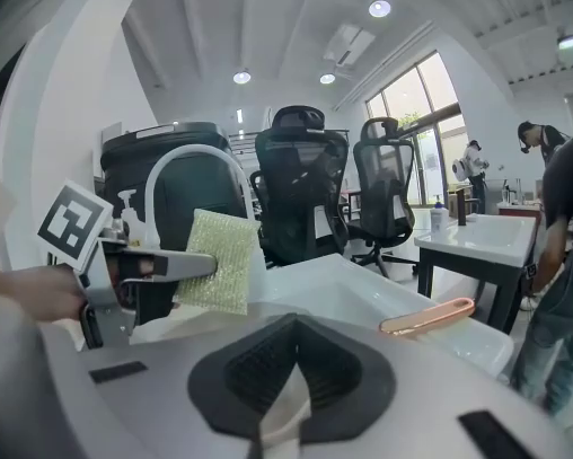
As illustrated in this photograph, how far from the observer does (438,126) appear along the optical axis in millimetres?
3051

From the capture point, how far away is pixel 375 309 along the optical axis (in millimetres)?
264

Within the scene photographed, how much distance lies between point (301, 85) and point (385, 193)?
5556mm

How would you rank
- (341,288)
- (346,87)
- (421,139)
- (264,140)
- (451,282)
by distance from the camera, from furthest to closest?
1. (346,87)
2. (421,139)
3. (451,282)
4. (264,140)
5. (341,288)

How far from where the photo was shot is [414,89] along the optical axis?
3.11 meters

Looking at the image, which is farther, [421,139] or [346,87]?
[346,87]

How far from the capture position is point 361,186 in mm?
1020

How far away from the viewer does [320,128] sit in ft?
2.34

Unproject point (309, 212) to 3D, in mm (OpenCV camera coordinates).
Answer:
(109, -81, 806)

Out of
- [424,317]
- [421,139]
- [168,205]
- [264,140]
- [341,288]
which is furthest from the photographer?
[421,139]

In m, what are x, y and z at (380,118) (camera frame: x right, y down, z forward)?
(0.584, -0.712, 0.881)

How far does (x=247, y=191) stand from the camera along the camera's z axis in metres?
0.37

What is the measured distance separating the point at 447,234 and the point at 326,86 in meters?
6.32

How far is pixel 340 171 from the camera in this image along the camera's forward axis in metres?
0.86

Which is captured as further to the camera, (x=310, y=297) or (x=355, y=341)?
(x=310, y=297)

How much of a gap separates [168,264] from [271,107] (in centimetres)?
576.3

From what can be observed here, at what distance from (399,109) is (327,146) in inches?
210.76

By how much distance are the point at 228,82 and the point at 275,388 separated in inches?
239.15

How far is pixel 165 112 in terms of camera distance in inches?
148.17

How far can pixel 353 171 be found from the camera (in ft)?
11.24

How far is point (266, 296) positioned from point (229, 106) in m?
5.60

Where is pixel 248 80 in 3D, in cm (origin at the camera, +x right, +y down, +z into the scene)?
(-119.0, -436.9, 408.6)

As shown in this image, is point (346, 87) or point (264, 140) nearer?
point (264, 140)
